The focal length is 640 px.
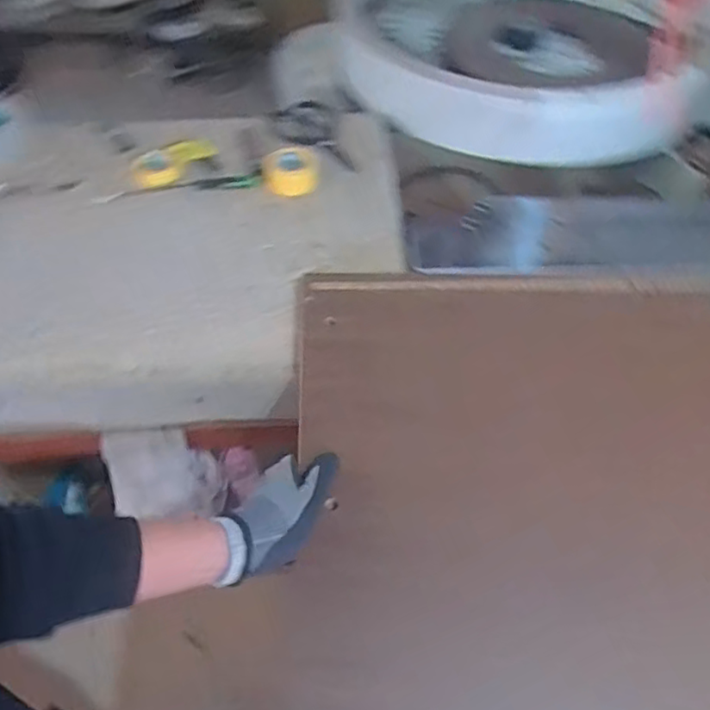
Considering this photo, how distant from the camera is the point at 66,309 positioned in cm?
76.0

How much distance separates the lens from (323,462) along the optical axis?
2.054 feet

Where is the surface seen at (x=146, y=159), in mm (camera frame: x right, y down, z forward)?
(-301, -281, 925)

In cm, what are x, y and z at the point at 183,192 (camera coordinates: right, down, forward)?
(-24.5, -23.2, 91.8)

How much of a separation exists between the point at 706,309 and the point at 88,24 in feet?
7.276

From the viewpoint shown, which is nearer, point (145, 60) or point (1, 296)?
point (1, 296)

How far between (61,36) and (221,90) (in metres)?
0.598

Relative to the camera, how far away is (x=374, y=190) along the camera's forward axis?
87.7cm

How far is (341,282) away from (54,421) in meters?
0.378

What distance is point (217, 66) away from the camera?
8.034 ft

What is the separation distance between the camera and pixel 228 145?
3.205 ft

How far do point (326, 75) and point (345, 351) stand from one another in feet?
2.402

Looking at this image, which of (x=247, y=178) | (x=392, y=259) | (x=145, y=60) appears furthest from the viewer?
(x=145, y=60)

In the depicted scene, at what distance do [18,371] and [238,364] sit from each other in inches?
9.66

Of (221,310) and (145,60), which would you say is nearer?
(221,310)

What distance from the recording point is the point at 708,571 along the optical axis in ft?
1.885

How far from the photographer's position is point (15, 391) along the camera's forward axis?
28.28 inches

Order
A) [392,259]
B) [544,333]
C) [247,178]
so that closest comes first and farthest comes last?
[544,333], [392,259], [247,178]

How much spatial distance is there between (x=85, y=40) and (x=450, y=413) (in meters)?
2.128

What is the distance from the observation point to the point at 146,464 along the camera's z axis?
0.887m

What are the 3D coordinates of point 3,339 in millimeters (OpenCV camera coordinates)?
(-405, -18, 739)

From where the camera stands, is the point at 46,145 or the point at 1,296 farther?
the point at 46,145

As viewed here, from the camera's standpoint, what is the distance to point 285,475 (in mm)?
611
